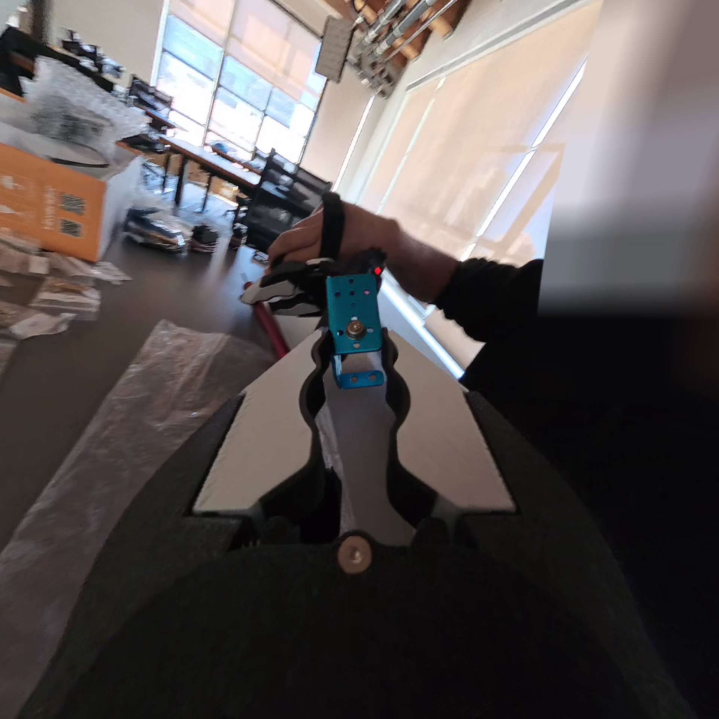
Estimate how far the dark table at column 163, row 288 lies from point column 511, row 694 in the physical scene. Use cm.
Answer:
42.9 cm.
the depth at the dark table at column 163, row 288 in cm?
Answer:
36.0 cm.
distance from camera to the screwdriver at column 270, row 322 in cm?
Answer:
38.5 cm.
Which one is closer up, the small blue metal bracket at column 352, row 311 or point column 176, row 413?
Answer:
The small blue metal bracket at column 352, row 311.
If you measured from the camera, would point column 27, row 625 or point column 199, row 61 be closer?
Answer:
Point column 27, row 625.
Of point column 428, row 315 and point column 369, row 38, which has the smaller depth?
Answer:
Point column 428, row 315.
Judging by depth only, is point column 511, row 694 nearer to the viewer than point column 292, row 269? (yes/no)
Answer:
Yes.
